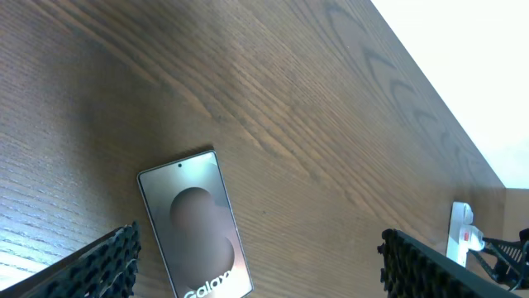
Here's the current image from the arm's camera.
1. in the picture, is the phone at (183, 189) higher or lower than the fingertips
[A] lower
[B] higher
B
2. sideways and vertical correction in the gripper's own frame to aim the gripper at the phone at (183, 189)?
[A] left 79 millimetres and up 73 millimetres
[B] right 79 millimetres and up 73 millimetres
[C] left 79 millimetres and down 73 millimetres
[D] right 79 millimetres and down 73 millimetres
C
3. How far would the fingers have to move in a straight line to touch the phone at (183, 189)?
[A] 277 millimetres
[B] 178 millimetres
B
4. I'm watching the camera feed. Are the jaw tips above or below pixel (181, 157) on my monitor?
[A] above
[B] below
B
